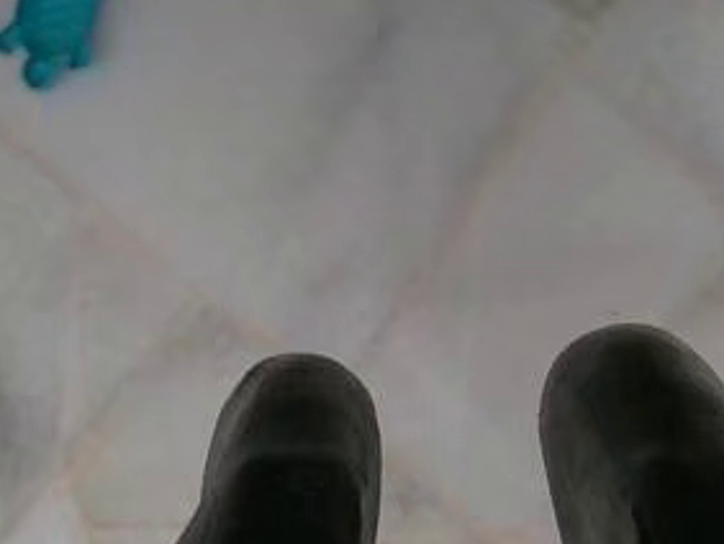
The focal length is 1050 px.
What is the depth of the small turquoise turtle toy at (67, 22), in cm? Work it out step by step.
Physical size: about 6.0 cm
Opposite edges: (11, 12), (99, 29)
Apparent size = sqrt((99 - 11)^2 + (29 - 12)^2) = 90 px
Distance = focal length * physical size / apparent size = 1050 * 6.0 / 90 = 70.0 cm
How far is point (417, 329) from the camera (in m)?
0.659
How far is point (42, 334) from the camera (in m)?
0.687
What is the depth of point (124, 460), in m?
0.678
